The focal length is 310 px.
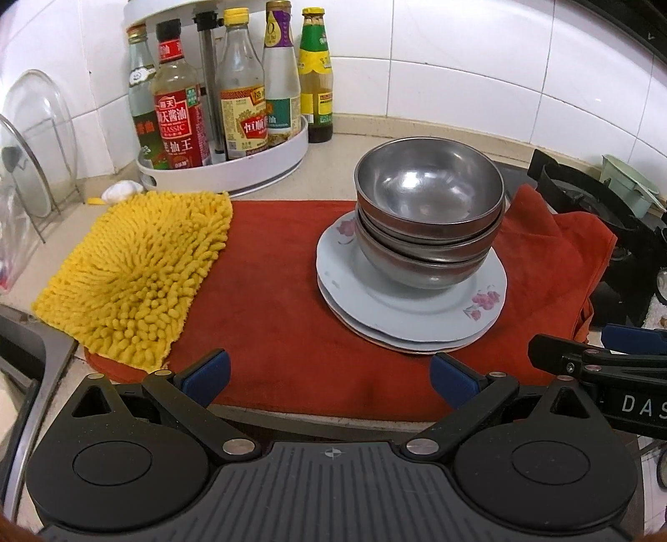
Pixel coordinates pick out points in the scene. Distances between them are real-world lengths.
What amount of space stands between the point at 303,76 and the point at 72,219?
0.488 meters

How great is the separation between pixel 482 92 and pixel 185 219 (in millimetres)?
596

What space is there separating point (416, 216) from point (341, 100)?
46.0 centimetres

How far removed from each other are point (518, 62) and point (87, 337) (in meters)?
0.811

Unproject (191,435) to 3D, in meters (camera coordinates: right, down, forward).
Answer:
(-0.035, 0.038, 0.064)

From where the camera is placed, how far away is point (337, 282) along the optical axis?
257mm

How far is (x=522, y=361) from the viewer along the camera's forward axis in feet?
0.735

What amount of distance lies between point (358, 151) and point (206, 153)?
0.275 metres

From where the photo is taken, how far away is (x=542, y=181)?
0.393 m

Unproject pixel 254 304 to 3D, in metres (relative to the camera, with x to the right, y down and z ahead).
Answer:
(-0.072, 0.020, 0.279)

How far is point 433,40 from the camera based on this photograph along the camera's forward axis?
43.7cm

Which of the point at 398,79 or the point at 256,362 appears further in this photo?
the point at 398,79

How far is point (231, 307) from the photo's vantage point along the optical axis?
27.7cm

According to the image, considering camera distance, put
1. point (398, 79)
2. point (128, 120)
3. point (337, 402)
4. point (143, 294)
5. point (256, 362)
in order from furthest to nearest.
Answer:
point (398, 79), point (128, 120), point (143, 294), point (256, 362), point (337, 402)

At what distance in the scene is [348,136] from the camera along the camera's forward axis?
0.589m

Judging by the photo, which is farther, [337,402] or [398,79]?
[398,79]

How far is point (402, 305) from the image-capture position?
0.818ft

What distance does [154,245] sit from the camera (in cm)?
32.2

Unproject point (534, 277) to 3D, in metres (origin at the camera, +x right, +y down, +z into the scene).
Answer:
(0.226, -0.006, 0.295)

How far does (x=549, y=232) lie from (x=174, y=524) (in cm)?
41.9

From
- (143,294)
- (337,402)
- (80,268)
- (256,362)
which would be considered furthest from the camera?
(80,268)

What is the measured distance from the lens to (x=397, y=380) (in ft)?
0.738
